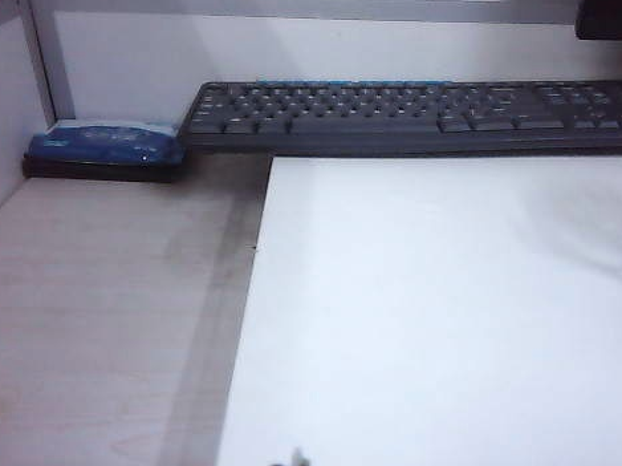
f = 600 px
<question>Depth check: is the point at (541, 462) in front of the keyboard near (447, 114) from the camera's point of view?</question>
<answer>yes</answer>
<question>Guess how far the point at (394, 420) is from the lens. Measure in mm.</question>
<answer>234 millimeters</answer>
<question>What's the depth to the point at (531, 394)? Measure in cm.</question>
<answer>24.4 centimeters</answer>
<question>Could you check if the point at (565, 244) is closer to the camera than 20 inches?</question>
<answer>yes</answer>
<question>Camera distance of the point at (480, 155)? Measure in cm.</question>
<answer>45.4 centimeters</answer>
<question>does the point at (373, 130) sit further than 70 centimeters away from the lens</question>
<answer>no</answer>
